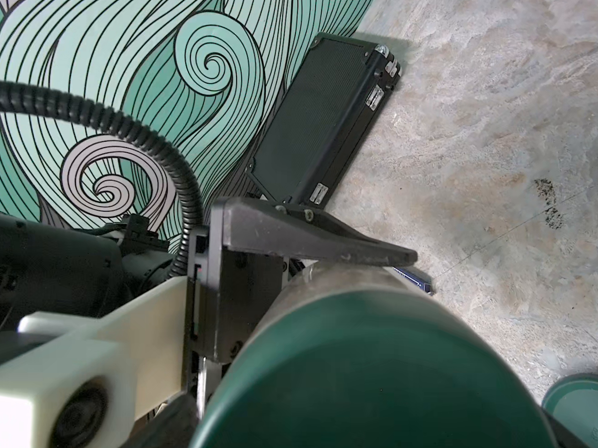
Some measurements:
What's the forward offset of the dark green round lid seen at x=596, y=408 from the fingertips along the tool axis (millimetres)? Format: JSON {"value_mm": 107}
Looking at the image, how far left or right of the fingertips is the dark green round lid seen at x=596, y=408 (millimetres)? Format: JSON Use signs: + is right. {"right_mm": 208}
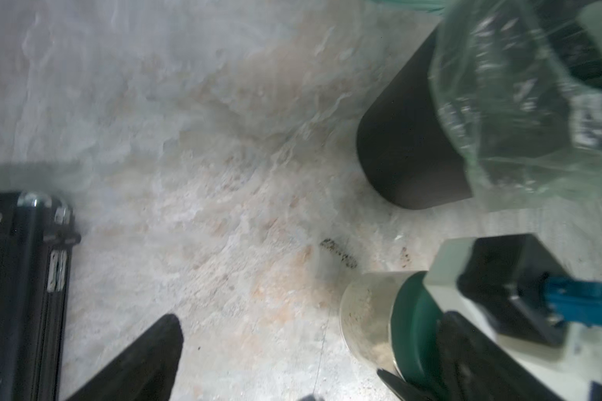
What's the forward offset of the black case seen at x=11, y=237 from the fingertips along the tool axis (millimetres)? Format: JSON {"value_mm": 108}
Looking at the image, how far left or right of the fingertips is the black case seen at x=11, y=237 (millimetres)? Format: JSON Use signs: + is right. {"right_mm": -248}
